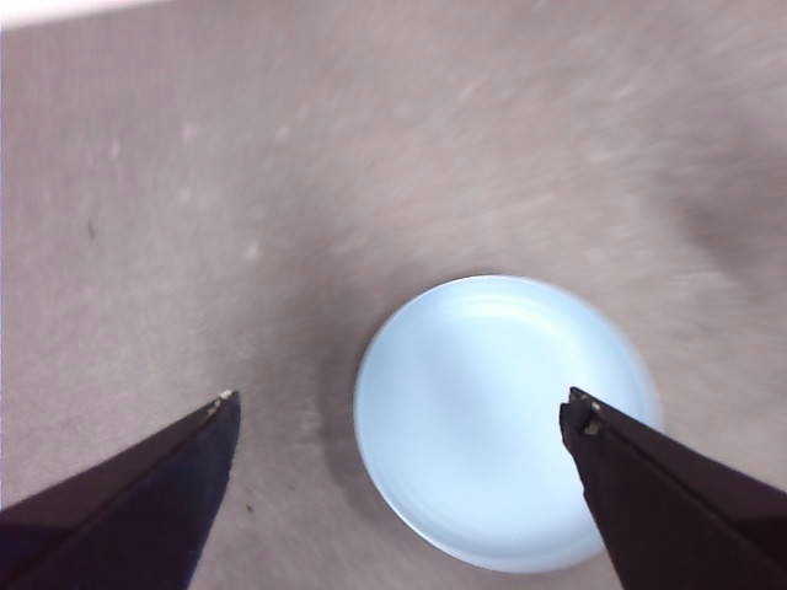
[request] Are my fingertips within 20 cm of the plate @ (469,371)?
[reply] no
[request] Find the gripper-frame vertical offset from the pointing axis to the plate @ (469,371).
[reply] down 12.1 cm
